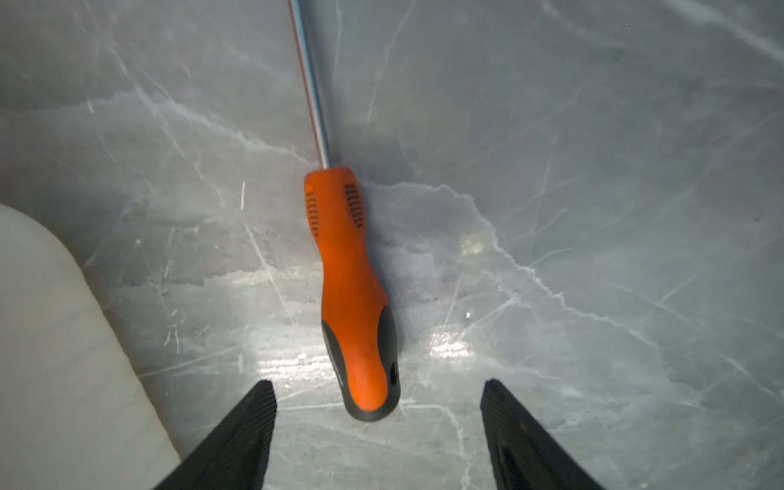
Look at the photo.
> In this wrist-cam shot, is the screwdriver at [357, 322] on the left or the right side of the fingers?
left
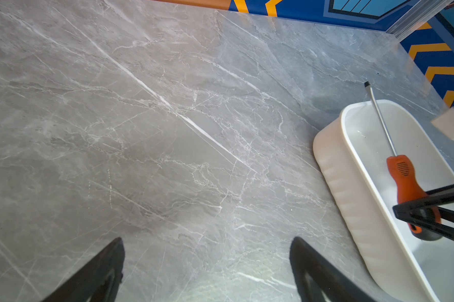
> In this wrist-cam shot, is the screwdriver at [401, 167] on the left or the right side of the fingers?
right
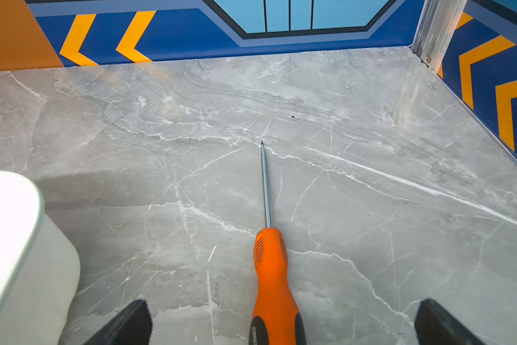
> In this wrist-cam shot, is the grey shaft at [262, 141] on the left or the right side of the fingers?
left
